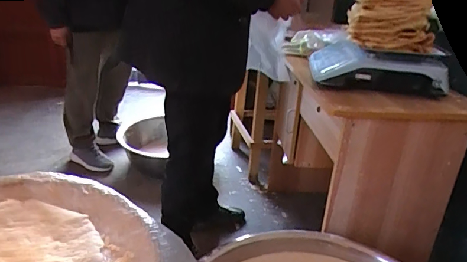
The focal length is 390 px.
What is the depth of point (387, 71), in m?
1.041
